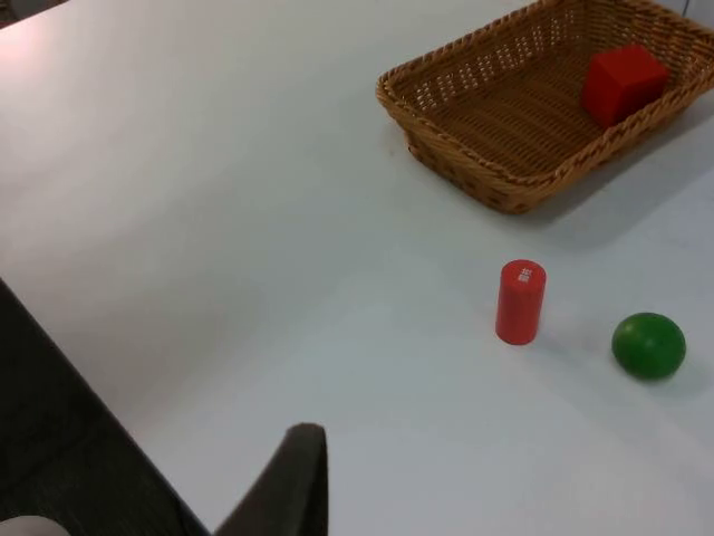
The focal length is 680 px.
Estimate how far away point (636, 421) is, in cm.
43.3
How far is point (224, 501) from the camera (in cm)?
41.6
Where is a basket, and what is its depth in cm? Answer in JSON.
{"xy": [489, 112], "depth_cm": 64.9}
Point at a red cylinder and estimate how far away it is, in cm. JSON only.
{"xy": [521, 290], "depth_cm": 43.5}
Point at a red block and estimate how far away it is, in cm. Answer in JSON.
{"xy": [626, 78], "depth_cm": 57.8}
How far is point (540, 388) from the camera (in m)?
0.45
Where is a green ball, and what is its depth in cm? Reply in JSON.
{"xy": [648, 341], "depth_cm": 43.1}
